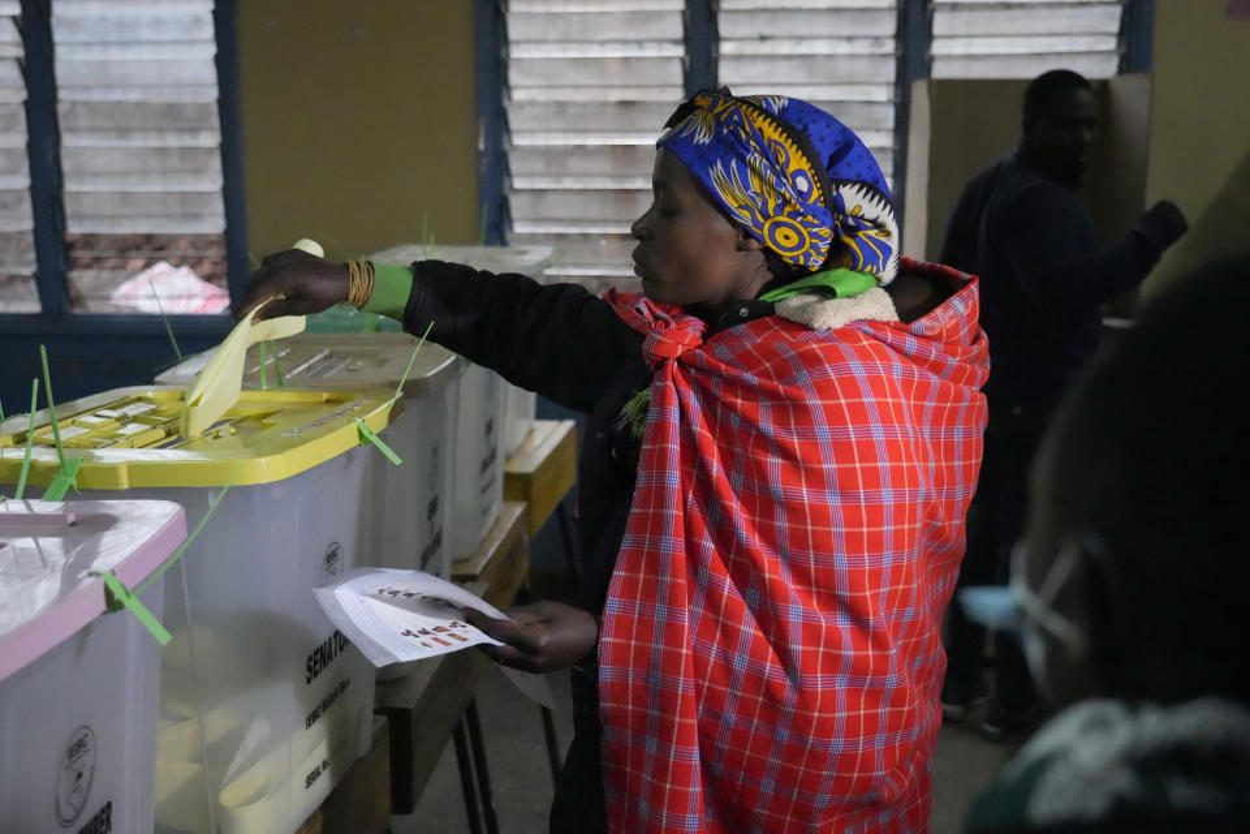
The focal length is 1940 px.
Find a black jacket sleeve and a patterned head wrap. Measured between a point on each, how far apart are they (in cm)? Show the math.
Black jacket sleeve: pixel (524, 329), depth ~ 269.0 cm
Patterned head wrap: pixel (789, 179), depth ~ 242.6 cm
Difference across the image ~ 38.8 cm
Depth difference = 269.0 - 242.6 = 26.4 cm
Distance = sqrt(difference across the image**2 + depth difference**2) = sqrt(38.8**2 + 26.4**2) = 46.9 cm
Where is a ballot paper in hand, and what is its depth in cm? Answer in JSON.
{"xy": [412, 618], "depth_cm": 216.0}
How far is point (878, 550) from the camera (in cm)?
240.7
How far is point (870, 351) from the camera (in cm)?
241.0
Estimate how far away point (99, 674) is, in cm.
186.8
